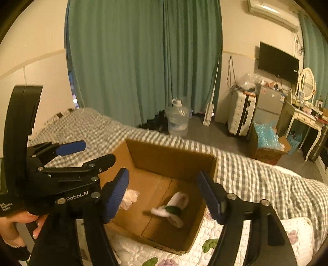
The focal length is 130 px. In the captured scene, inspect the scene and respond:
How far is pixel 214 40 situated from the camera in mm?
1352

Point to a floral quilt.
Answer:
(295, 231)

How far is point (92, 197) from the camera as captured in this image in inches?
2.78

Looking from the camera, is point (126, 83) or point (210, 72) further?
point (210, 72)

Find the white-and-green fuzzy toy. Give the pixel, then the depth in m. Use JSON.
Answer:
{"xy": [174, 206], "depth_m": 0.233}

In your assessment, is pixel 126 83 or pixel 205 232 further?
pixel 126 83

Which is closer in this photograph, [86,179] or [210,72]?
[86,179]

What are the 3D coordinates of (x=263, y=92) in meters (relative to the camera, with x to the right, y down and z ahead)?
(1.188, -0.533, 1.088)

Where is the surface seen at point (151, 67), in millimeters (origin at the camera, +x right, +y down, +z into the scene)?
(-172, -965, 1546)

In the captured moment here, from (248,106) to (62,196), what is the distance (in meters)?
1.672

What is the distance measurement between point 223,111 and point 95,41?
75.95 inches

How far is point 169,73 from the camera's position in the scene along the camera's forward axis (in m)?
1.886

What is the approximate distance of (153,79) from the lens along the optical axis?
1672mm

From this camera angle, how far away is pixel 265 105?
3.750ft

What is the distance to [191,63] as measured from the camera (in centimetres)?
169.5

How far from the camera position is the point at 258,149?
103.4cm

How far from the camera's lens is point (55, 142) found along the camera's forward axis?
0.410m

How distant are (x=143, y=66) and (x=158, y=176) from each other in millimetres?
1495

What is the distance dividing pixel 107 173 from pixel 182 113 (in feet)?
4.397
